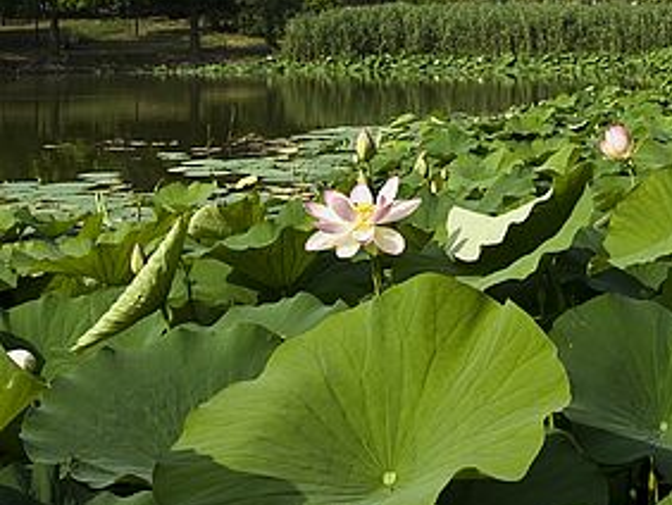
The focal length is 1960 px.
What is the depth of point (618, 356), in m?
2.823
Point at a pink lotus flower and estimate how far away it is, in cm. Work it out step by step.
Position in the image: (358, 220)
Endpoints: (303, 244), (418, 206)
Apparent span = √((418 - 303)² + (244 - 206)²) = 121 px
Actual span ≈ 17.7 cm
Depth = focal length × actual span / apparent span = 1960 × 17.7 / 121 = 286.7 cm
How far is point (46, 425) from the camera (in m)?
2.799
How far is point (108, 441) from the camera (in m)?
2.798
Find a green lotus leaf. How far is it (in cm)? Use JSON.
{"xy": [365, 420], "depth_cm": 276.7}
